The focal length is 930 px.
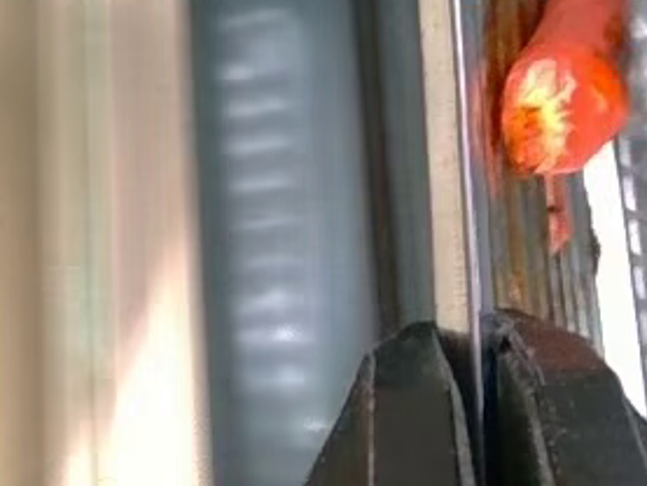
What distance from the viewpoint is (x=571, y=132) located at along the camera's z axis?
0.363ft

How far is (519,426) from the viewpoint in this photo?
7.4cm

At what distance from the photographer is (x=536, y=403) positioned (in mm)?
74

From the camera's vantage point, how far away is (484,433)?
0.082 m
